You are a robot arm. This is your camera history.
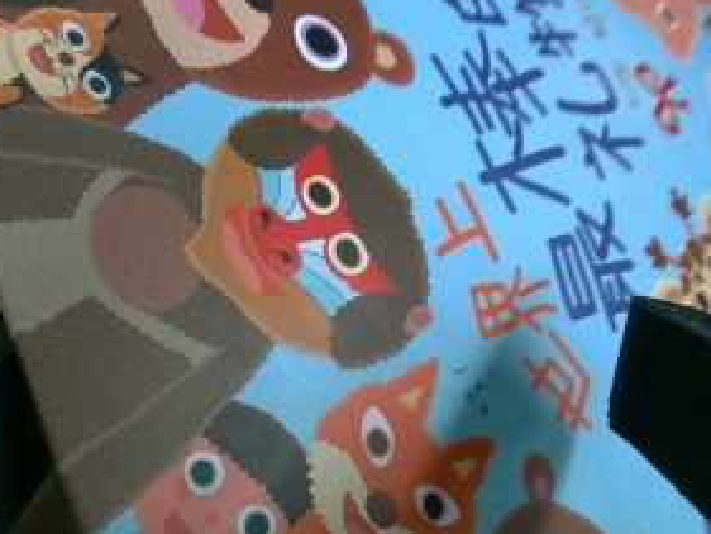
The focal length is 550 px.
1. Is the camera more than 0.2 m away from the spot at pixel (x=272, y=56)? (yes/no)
no
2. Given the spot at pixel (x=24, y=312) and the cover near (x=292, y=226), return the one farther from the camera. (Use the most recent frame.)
the cover near (x=292, y=226)
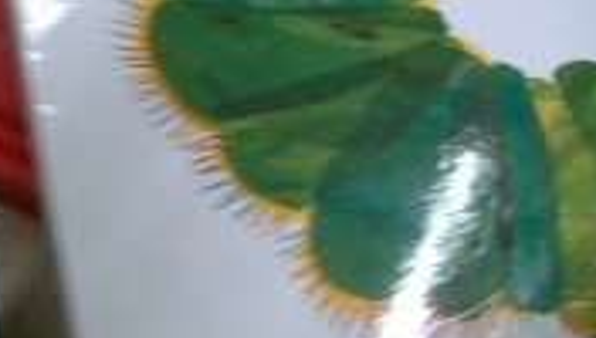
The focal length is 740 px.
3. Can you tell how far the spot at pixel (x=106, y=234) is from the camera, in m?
approx. 0.075 m
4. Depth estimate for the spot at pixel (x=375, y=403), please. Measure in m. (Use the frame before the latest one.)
approx. 0.085 m
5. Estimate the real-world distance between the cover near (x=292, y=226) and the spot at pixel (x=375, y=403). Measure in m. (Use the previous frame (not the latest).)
approx. 0.030 m
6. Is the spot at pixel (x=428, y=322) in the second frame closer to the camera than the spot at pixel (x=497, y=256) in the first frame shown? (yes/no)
yes
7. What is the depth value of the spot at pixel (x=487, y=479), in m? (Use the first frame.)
approx. 0.091 m
